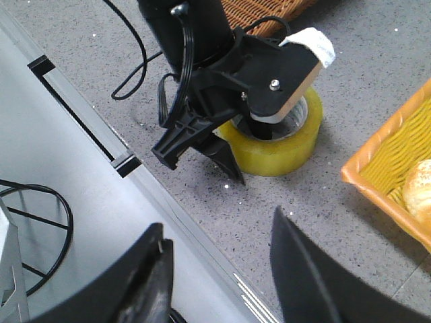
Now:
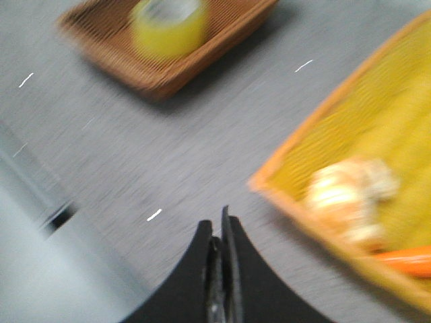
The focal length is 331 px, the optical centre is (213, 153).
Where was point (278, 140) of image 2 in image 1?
[370, 114]
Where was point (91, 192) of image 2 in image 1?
hidden
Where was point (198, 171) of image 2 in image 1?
hidden
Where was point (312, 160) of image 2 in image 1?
[414, 146]
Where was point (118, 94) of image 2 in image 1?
hidden
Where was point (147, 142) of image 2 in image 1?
hidden
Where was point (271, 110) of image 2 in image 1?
[365, 77]
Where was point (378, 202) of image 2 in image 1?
out of view
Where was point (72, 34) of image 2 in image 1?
out of view
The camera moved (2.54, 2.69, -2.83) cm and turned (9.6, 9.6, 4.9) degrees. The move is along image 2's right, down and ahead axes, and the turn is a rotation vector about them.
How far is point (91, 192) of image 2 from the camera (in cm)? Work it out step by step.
In image 1: hidden, so can't triangulate
Depth ~ 39.8 cm
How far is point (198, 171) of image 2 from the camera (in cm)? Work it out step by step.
In image 1: hidden, so can't triangulate
Depth ~ 41.1 cm
